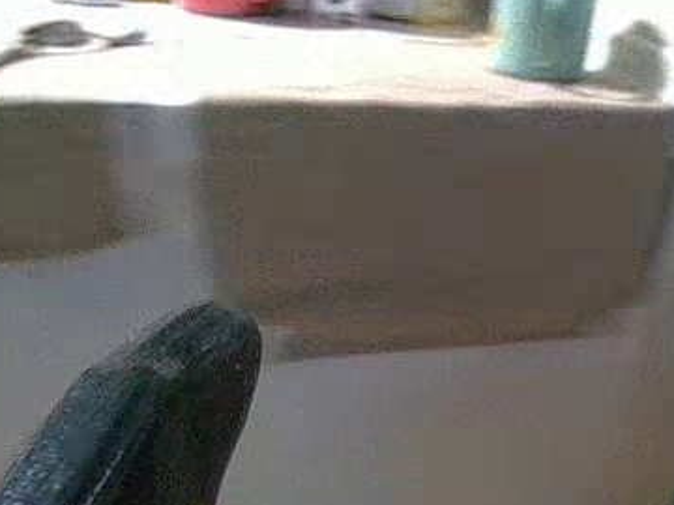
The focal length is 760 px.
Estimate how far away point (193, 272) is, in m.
0.475
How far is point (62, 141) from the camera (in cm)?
41.0
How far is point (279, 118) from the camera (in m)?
0.444
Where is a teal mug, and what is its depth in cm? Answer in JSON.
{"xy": [542, 8], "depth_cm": 52.9}
